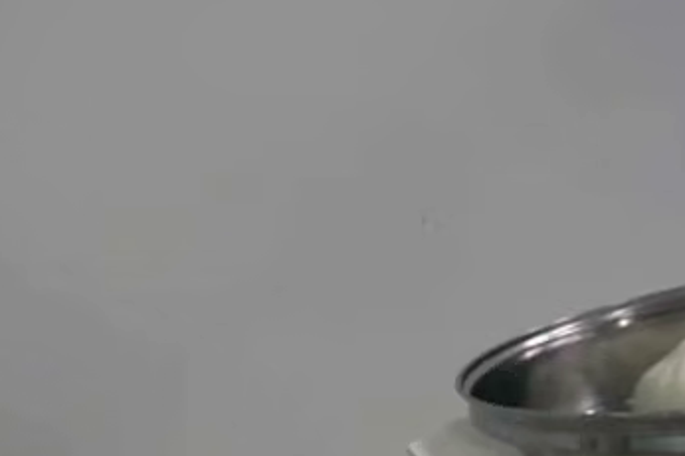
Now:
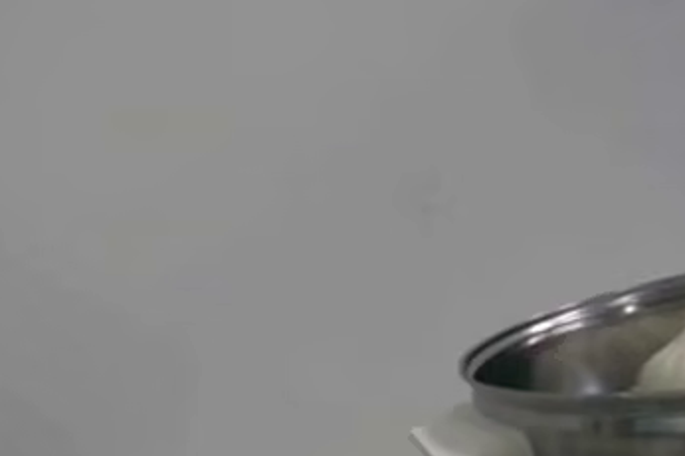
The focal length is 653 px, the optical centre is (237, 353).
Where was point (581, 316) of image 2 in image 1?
[576, 329]
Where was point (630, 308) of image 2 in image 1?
[625, 321]
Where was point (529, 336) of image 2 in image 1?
[526, 349]
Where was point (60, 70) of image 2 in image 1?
[59, 83]
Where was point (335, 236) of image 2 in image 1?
[334, 248]
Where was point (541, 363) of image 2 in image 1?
[537, 375]
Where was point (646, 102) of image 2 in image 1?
[642, 113]
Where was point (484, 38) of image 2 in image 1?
[480, 50]
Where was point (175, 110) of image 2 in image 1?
[173, 122]
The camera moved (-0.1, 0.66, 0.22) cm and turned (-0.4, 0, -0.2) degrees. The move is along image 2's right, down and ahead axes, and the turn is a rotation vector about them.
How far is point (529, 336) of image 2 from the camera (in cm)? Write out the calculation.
Match in image 1: (526, 349)
Lens distortion: small
Without the rotation = (526, 349) rotated by (0.4, 0, 0.2) degrees = (526, 345)
Shift in y = 345 - 336 = 9 px, too small to triangulate
Depth by eye ~ 46.3 cm
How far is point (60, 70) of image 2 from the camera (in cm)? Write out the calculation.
Match in image 1: (59, 83)
Lens distortion: small
Without the rotation = (59, 83) rotated by (0.4, 0, 0.2) degrees = (59, 77)
Shift in y = 77 - 70 = 7 px, too small to triangulate
Depth by eye ~ 65.9 cm
